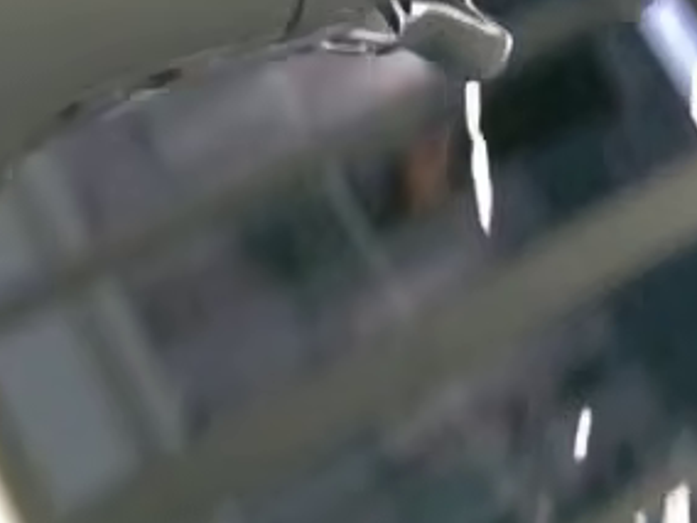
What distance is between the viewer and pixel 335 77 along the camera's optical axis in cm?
254.5

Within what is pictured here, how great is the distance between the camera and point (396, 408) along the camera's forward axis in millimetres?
2329

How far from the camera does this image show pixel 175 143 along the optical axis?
2587 mm

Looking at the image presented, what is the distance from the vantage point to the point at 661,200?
7.566 feet

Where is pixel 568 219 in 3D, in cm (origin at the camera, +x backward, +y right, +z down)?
(-234.8, 49.2, -9.4)

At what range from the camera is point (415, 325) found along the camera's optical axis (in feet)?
7.760

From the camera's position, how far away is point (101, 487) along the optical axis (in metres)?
2.414

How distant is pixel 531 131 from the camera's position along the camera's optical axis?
241.5 centimetres

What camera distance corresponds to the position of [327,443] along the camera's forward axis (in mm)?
2344

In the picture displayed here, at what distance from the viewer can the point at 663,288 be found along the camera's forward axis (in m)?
2.269

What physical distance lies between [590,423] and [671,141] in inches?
26.51

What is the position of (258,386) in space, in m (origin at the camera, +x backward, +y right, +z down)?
(-2.405, -0.178, 0.271)

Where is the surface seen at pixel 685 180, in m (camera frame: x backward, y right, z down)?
(-2.311, 0.759, -0.186)
